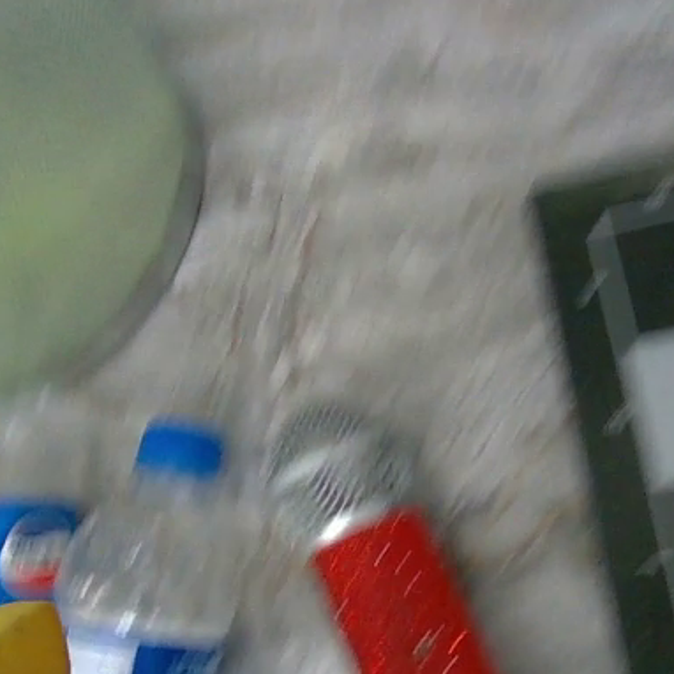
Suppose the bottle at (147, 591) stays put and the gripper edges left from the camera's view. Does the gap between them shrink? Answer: Yes.
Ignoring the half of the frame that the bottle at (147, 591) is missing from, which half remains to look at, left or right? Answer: Left.
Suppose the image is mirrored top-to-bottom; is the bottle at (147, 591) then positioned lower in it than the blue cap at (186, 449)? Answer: No.
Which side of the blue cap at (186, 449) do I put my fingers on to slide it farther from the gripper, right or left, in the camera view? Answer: Right.
